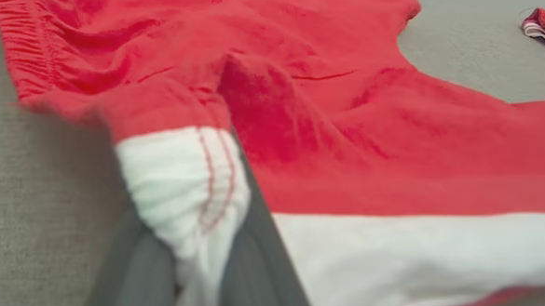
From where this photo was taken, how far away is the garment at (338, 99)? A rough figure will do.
Maybe 9 in.
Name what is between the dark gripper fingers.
A white part of the red and white garment.
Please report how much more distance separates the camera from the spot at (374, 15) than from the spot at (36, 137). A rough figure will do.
I'd say 6 in.
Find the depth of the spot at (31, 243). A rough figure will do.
Depth: 6 in.
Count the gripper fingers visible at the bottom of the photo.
There are two gripper fingers.
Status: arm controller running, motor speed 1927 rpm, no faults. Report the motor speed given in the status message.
1927 rpm
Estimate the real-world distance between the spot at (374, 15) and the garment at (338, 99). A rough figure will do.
It's about 5 in.
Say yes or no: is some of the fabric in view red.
Yes, some is red.
